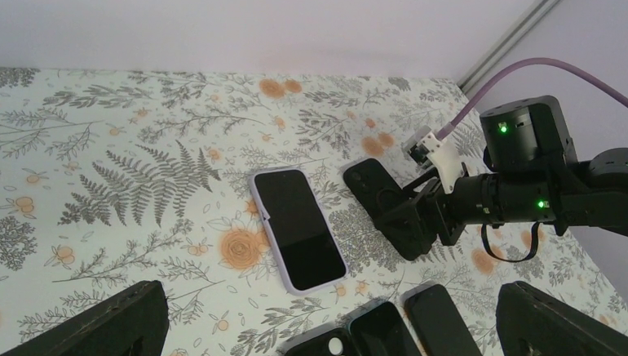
sensor-to-dark empty case at pixel (382, 333) distance (centimeters) = 37.8
less depth (the spot at (475, 53) vs the lilac case at pixel (280, 260)) = lilac case at pixel (280, 260)
the spot at (575, 40) observed depth (centimeters) = 66.8
the spot at (265, 79) vs the spot at (301, 305) closest = spot at (301, 305)
